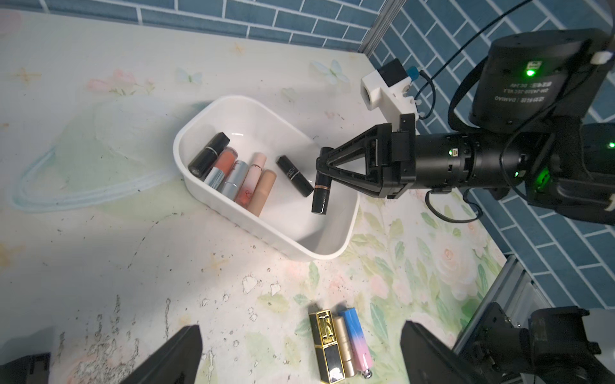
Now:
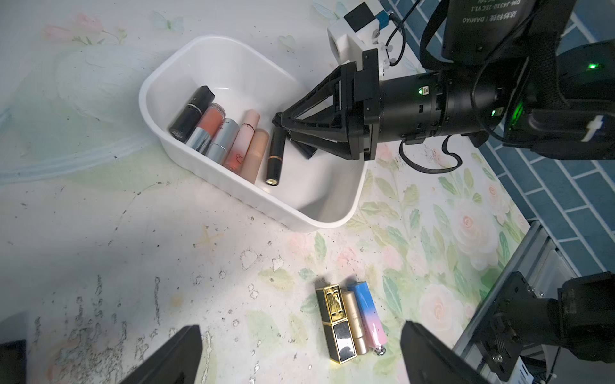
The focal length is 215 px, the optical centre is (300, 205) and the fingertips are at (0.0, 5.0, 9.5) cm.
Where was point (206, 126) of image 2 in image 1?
[222, 166]
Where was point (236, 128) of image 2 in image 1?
[246, 168]
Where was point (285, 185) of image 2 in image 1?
[285, 219]
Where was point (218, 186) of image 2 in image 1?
[229, 218]
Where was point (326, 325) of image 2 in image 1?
[318, 348]
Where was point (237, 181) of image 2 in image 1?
[246, 215]
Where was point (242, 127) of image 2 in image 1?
[251, 168]
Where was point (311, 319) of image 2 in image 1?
[304, 342]
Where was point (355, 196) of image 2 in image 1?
[348, 231]
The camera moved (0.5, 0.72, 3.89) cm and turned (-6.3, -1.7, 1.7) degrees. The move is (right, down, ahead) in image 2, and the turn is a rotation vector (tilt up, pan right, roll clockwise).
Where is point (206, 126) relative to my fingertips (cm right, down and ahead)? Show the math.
Same point in image 1: (222, 166)
Lens distortion: small, but non-square pixels can throw off triangulation
Depth by eye ≈ 25.4 cm
Right of the camera ≈ -11.1 cm
Down from the camera ≈ -8.7 cm
From the fingertips = (right, down, depth) − fingertips = (-11.1, -8.7, 25.4) − (0.0, 5.0, 9.5) = (-11.1, -13.7, 15.9) cm
Between the fingers? no
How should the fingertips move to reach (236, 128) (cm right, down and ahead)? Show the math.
Same point in image 1: (246, 168)
Lens distortion: small, but non-square pixels can throw off triangulation
Depth by eye ≈ 27.5 cm
Right of the camera ≈ -8.2 cm
Down from the camera ≈ -9.2 cm
From the fingertips = (right, down, depth) − fingertips = (-8.2, -9.2, 27.5) − (0.0, 5.0, 9.5) = (-8.2, -14.2, 18.0) cm
Between the fingers? no
